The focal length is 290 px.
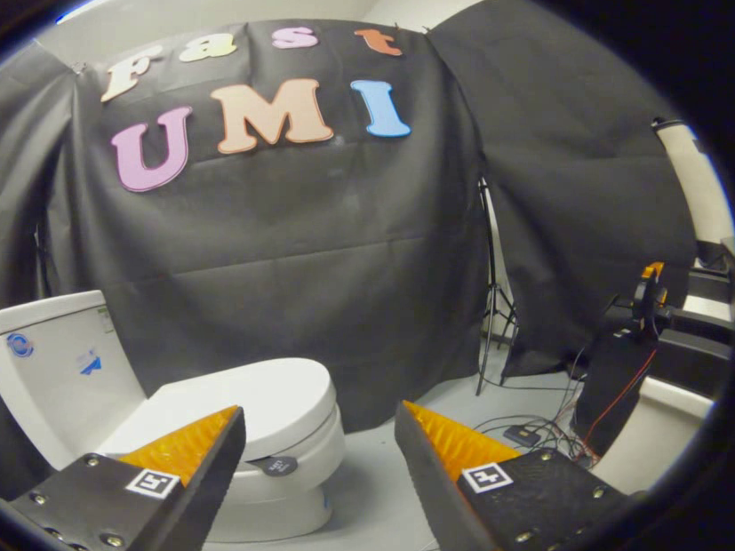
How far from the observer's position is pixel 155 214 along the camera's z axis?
0.706 meters

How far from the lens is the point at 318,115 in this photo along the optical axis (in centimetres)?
82.0

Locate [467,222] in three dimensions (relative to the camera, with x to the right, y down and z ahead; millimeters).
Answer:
(365, -223, 1004)

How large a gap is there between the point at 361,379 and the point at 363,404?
11.6cm

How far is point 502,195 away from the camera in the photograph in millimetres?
1064

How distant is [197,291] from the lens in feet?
2.488

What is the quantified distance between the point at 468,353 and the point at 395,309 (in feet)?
1.631

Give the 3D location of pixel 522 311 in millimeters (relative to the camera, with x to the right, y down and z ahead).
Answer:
(647, 152, 1081)

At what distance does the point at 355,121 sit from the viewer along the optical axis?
2.864 ft

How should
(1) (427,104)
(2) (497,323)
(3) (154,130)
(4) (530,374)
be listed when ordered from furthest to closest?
1. (2) (497,323)
2. (4) (530,374)
3. (1) (427,104)
4. (3) (154,130)

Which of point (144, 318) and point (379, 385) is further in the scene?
point (379, 385)

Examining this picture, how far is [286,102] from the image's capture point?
77.8 cm

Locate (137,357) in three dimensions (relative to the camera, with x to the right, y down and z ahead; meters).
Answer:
(-0.744, 0.297, 0.696)

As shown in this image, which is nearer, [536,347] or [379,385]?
[379,385]

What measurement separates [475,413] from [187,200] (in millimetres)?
1272

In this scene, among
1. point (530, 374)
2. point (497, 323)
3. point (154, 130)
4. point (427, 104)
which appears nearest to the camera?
point (154, 130)

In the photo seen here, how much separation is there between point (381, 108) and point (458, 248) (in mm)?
634

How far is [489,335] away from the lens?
44.43 inches

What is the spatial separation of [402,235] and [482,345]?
2.575 feet

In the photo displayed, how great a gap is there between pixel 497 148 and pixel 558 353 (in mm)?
999

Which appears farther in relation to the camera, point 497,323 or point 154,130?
point 497,323

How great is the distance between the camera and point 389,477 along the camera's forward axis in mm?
603

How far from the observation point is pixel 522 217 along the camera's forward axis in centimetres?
102.8
